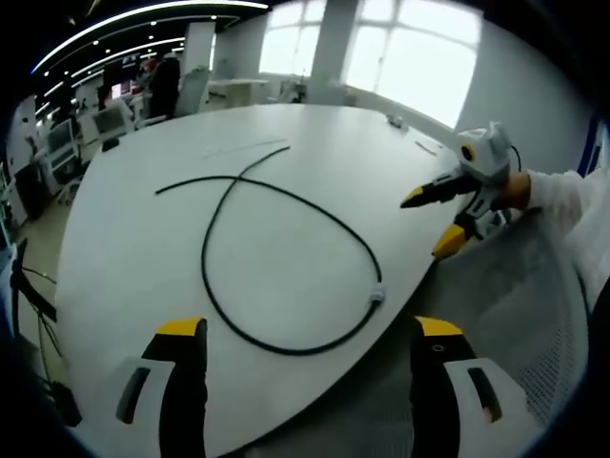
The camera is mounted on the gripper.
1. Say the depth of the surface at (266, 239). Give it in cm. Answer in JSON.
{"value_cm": 32}
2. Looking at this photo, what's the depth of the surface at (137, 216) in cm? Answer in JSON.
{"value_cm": 30}
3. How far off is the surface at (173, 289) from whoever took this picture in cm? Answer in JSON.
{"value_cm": 22}
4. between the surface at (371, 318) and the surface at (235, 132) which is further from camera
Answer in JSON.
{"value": "surface at (235, 132)"}
